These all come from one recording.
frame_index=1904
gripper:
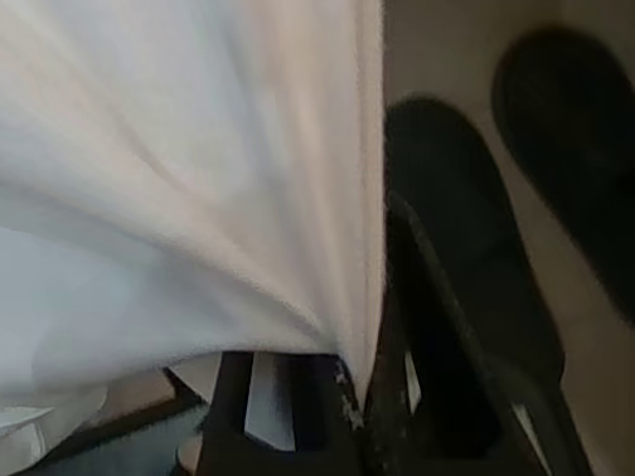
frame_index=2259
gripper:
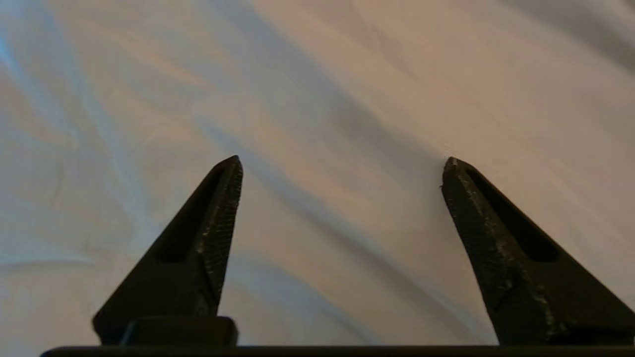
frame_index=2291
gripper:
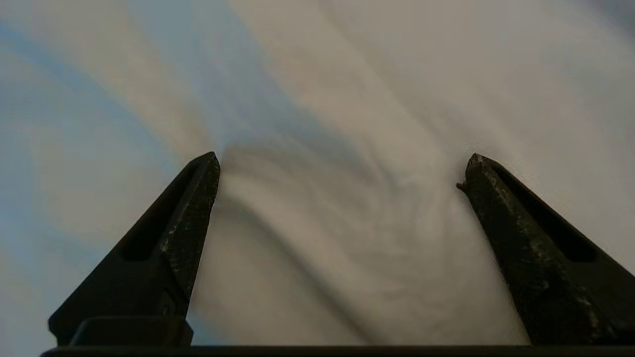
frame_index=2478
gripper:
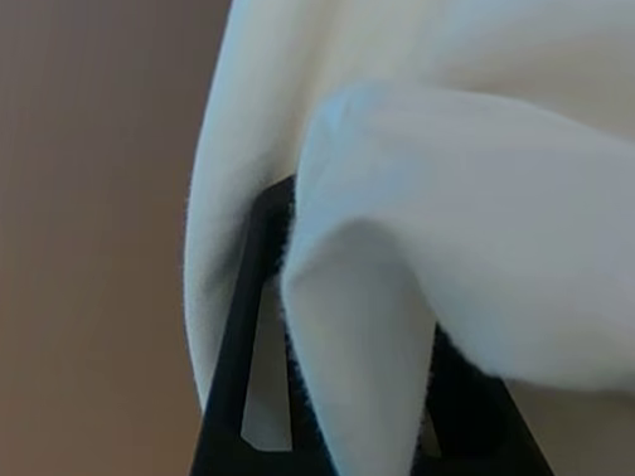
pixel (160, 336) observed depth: 54.8in
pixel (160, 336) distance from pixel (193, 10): 21.6in
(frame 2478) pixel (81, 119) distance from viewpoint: 48.8in
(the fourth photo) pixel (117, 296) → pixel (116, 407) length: 7.7in
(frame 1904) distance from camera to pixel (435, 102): 30.2in
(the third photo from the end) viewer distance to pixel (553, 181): 6.9in
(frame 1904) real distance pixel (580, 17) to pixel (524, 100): 3.8in
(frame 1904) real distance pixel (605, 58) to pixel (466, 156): 6.6in
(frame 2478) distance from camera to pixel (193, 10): 51.6in
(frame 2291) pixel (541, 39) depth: 6.1in
